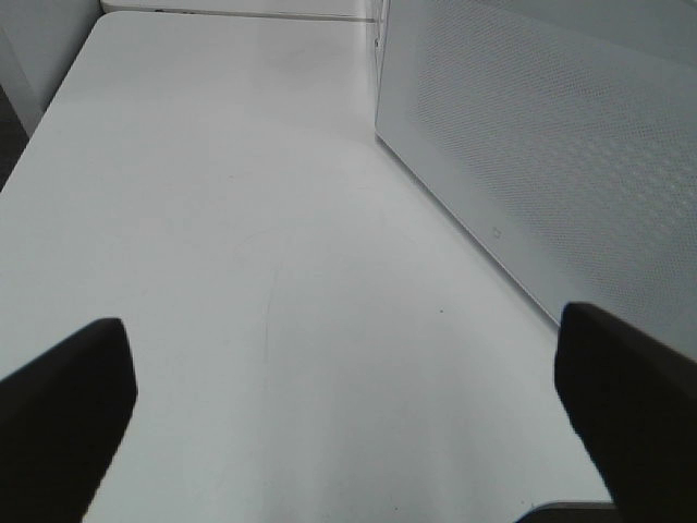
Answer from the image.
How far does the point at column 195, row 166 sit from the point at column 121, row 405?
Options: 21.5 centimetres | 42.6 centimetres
42.6 centimetres

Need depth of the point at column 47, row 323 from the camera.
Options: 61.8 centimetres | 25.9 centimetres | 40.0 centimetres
40.0 centimetres

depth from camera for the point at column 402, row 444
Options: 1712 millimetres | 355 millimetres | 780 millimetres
355 millimetres

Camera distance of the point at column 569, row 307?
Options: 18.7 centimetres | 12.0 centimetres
12.0 centimetres

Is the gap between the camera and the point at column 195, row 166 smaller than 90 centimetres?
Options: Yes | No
Yes

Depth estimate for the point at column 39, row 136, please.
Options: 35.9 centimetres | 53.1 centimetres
53.1 centimetres

